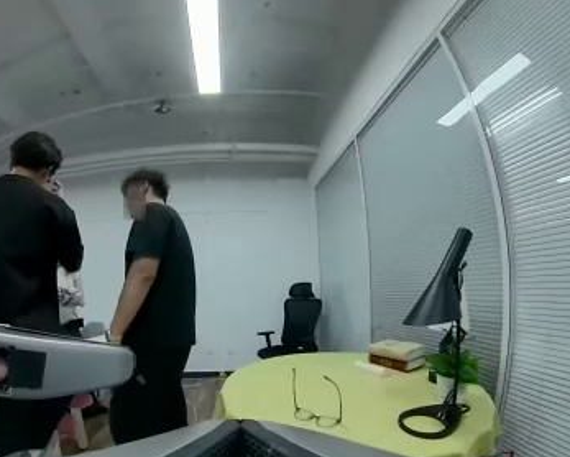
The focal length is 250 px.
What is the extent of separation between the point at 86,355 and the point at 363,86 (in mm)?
2512

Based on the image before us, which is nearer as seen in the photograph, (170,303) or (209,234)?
(170,303)

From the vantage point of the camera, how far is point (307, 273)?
3.212 meters

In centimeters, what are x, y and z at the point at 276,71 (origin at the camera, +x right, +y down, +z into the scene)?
(-5.0, -200.0, 306.3)

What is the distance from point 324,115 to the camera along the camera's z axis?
302.9 cm

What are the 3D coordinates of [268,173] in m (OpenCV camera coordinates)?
(-0.219, -0.773, 3.539)

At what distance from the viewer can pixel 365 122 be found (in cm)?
207.9

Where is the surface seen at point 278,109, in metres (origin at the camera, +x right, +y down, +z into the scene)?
(-0.057, -1.644, 3.423)

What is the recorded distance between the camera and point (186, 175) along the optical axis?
3294 mm

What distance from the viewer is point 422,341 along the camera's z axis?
1.296m

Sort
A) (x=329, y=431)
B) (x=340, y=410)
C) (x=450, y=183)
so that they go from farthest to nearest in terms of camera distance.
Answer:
(x=450, y=183)
(x=340, y=410)
(x=329, y=431)

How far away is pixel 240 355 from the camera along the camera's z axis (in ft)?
9.171

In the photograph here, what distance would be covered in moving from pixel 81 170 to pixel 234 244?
224.0cm

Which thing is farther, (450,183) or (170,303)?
(450,183)

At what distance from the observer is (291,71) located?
3.077 m

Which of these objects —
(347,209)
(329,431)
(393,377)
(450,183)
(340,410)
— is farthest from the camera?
(347,209)

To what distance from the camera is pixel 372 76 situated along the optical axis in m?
1.955

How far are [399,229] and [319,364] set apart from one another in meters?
1.050

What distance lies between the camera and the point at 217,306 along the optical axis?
2904 millimetres

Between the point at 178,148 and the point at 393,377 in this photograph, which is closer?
the point at 393,377

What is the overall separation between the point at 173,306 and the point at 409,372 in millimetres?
1069

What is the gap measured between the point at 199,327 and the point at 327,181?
237.5cm

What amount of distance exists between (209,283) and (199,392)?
133.2 centimetres
